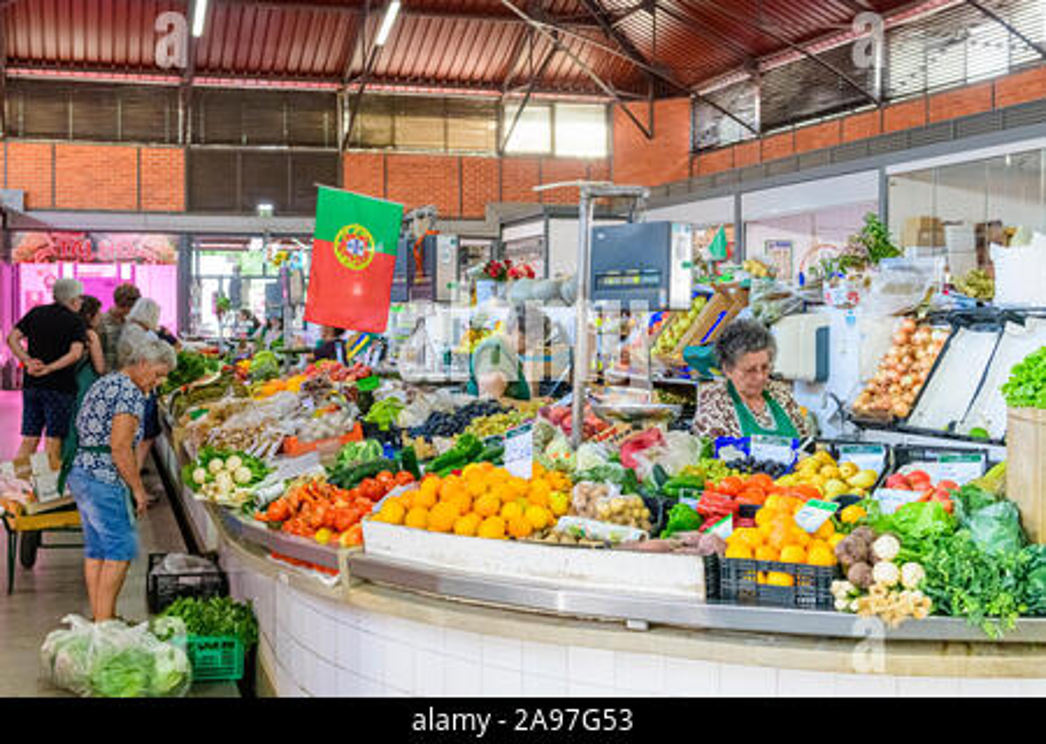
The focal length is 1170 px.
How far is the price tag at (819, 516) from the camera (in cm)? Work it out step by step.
Opposite edges: (804, 531), (835, 502)
True span ≈ 10.5 cm
Apparent span = √((835 − 804)² + (531 − 502)²) = 42 px
Depth = focal length × true span ÷ apparent span = 1170 × 10.5 ÷ 42 = 292.5 cm
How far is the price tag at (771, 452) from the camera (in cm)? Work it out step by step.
Opposite edges: (748, 448), (797, 452)
True span ≈ 16.8 cm
Apparent span = √((797 − 748)² + (452 − 448)²) = 49 px
Depth = focal length × true span ÷ apparent span = 1170 × 16.8 ÷ 49 = 401.1 cm
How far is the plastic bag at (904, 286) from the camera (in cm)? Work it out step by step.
Opposite edges: (870, 282), (939, 282)
True span ≈ 35.5 cm
Apparent span = 939 − 870 = 69 px
Depth = focal length × true span ÷ apparent span = 1170 × 35.5 ÷ 69 = 602.0 cm
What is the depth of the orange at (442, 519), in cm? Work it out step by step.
Opposite edges: (428, 515), (460, 515)
True span ≈ 9.3 cm
Apparent span = 460 − 428 = 32 px
Depth = focal length × true span ÷ apparent span = 1170 × 9.3 ÷ 32 = 340.0 cm
